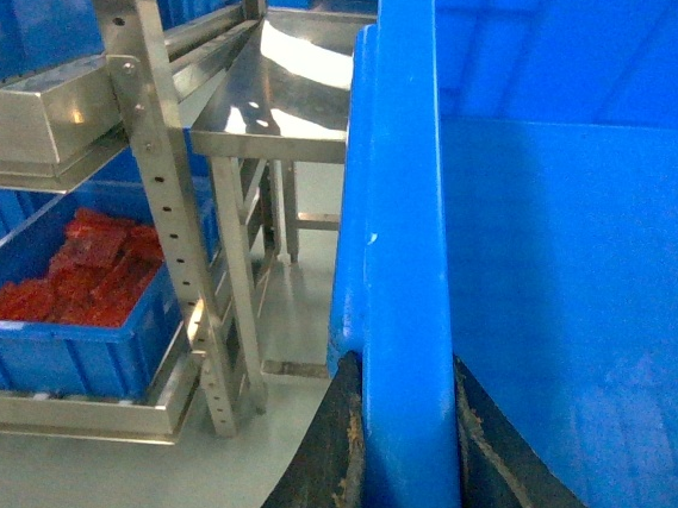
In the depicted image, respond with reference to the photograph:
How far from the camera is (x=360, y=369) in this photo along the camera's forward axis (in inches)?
3.50

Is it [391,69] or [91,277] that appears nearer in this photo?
[391,69]

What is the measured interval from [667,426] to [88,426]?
35.89 inches

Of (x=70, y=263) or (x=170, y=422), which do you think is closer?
(x=170, y=422)

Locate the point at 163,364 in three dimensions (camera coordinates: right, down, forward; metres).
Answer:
(-0.340, 0.216, 0.950)

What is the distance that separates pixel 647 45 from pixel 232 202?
638mm

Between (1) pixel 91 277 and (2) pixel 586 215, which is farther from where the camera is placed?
(1) pixel 91 277

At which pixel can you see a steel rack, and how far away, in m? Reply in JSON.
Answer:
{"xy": [160, 201], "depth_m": 0.702}

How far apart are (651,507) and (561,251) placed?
5.24 inches

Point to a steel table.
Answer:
[280, 95]

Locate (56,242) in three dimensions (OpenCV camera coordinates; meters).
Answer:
(-0.632, -0.027, 1.106)

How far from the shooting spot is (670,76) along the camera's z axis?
0.879 feet

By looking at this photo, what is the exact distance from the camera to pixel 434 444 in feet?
0.245

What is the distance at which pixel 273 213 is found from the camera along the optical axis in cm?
141.9

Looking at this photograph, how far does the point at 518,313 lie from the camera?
0.842 ft

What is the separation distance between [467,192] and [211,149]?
50.4 cm

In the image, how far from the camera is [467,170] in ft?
0.975

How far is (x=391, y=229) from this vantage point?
9.5cm

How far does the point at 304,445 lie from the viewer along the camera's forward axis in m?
0.072
